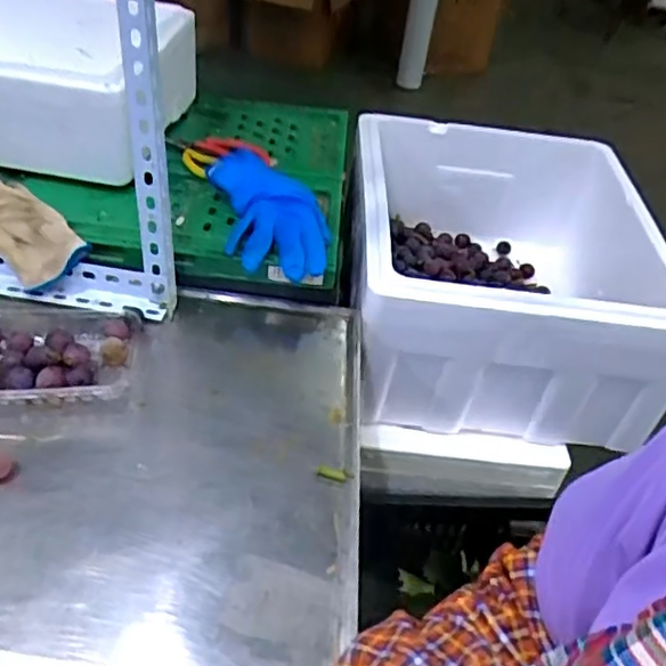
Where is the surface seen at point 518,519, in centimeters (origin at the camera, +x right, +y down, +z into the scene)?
(22.5, 22.7, 86.4)

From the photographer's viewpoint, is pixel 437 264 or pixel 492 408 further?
pixel 437 264

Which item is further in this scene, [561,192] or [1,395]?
[561,192]

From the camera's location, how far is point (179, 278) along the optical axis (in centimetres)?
73.4

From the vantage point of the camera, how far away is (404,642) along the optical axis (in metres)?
0.335

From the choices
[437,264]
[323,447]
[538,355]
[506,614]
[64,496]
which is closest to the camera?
[506,614]

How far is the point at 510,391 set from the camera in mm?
795

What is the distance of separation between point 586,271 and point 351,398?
1.750 ft

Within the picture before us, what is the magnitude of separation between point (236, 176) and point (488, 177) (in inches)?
15.48

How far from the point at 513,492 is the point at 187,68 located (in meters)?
0.678

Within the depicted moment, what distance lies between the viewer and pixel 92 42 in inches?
35.34

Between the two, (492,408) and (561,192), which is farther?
(561,192)

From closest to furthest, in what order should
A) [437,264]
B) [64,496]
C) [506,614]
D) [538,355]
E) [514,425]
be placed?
[506,614] → [64,496] → [538,355] → [514,425] → [437,264]

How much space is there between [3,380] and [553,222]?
30.97 inches

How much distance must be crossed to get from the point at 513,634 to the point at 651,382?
0.508m

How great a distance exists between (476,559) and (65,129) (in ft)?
2.309

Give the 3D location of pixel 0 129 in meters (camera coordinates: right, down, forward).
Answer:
(-0.369, -0.226, 0.769)

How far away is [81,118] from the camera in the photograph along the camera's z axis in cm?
73.9

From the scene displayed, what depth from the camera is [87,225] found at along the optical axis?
725 millimetres

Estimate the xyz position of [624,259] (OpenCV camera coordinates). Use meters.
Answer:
(0.412, -0.104, 1.025)

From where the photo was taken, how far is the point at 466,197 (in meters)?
1.028

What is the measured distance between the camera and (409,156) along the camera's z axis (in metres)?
0.994

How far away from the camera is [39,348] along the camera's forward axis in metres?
0.619
